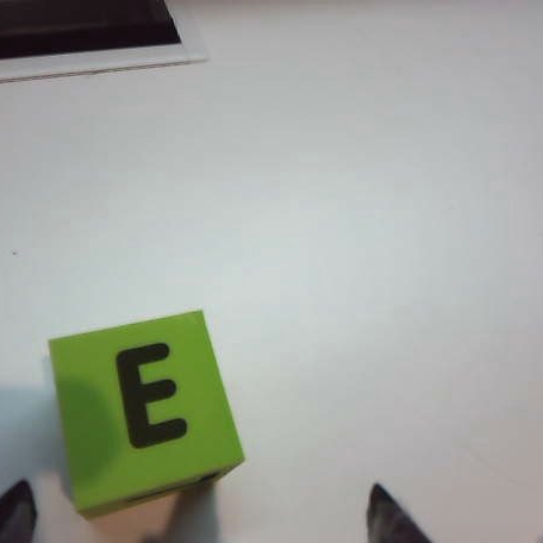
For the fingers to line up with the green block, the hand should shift 0.02 m to the left.
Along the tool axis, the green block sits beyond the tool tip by 0.06 m.
